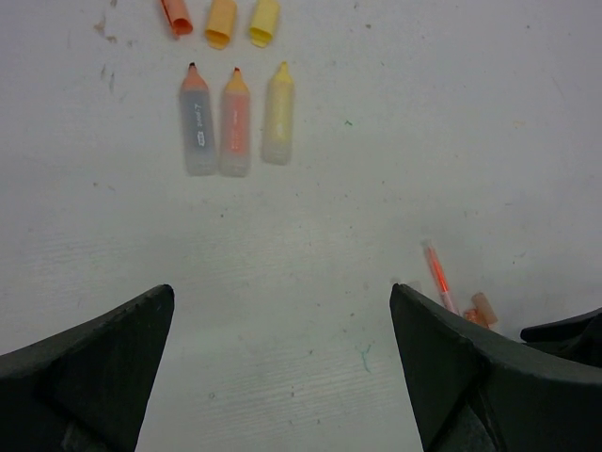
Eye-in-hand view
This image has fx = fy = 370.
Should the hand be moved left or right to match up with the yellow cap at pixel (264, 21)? Left
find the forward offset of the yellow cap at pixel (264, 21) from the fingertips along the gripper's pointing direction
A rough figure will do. About 296 mm
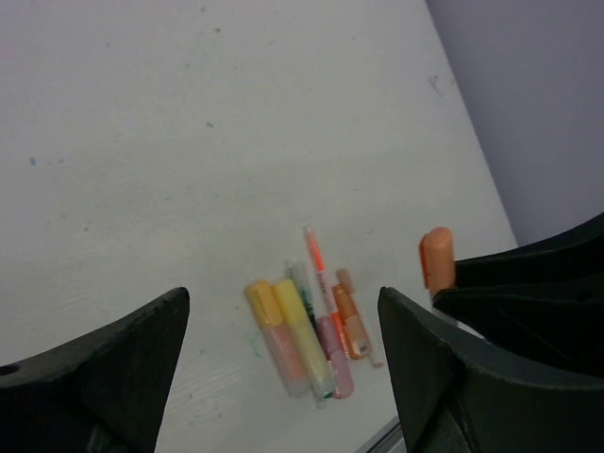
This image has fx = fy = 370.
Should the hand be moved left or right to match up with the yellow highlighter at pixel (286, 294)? Left
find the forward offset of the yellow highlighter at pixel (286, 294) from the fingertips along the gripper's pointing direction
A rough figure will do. About 114 mm
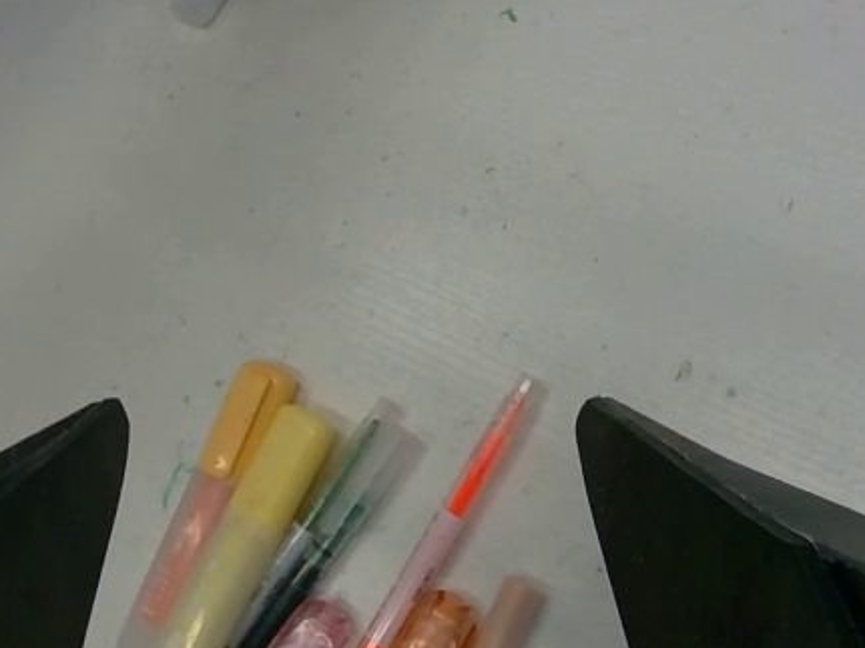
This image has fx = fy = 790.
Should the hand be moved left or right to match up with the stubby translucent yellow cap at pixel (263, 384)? Left
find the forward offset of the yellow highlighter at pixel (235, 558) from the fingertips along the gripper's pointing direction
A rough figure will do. About 20 mm
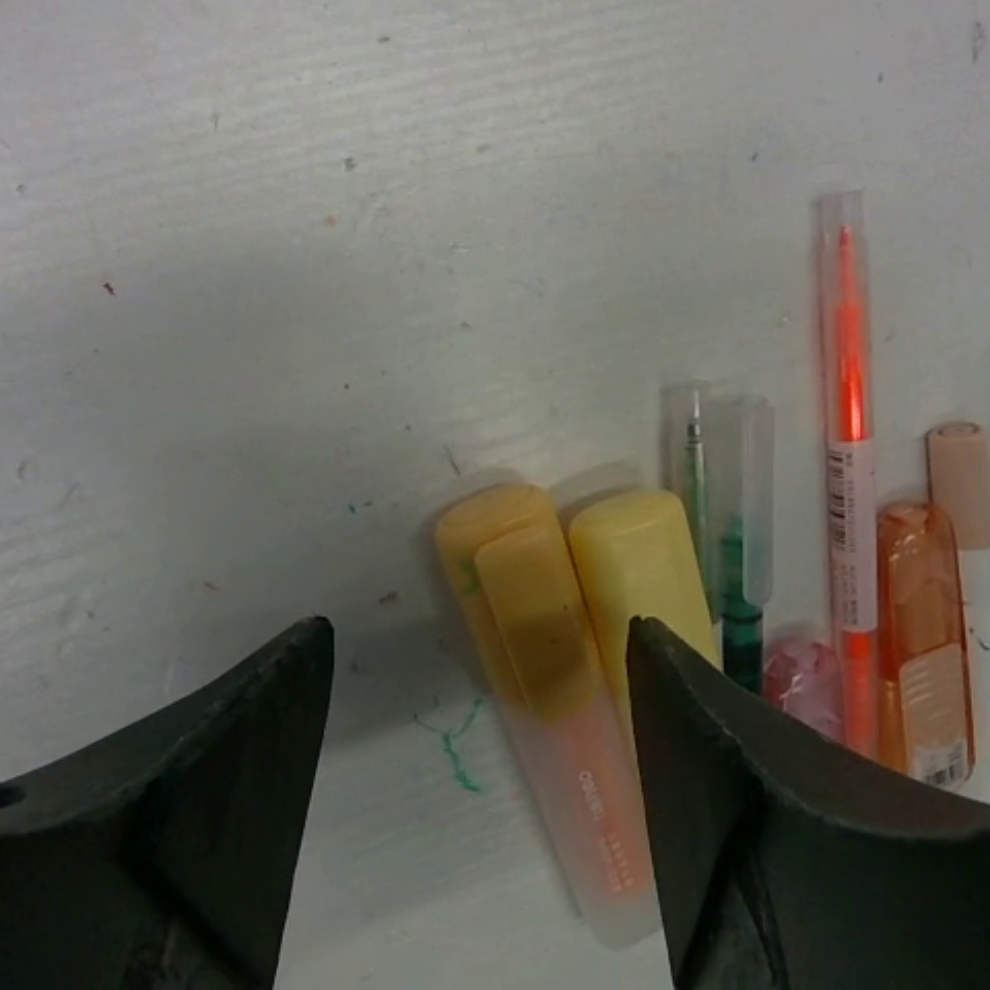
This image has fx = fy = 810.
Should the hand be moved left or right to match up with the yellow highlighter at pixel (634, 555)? Right
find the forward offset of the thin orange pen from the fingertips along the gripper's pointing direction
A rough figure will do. About 63 mm
